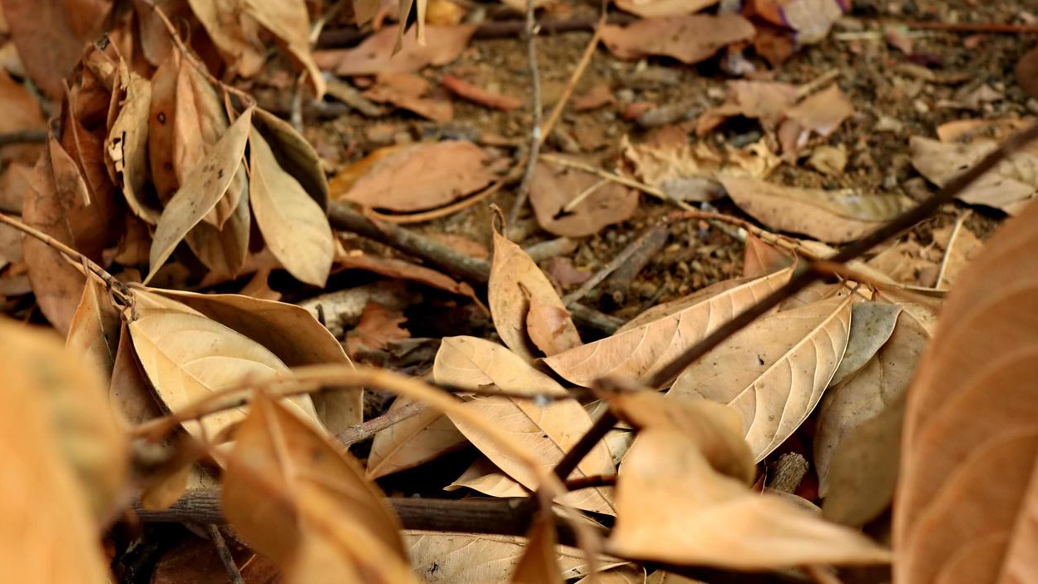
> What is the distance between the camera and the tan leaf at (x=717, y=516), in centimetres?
49.4 centimetres
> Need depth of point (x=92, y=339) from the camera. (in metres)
0.698 metres
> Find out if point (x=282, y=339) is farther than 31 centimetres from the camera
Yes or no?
yes
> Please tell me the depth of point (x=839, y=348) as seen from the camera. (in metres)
0.734 metres
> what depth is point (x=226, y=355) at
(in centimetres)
69.5 centimetres
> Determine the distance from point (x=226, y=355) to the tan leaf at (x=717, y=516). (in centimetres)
29.0 centimetres
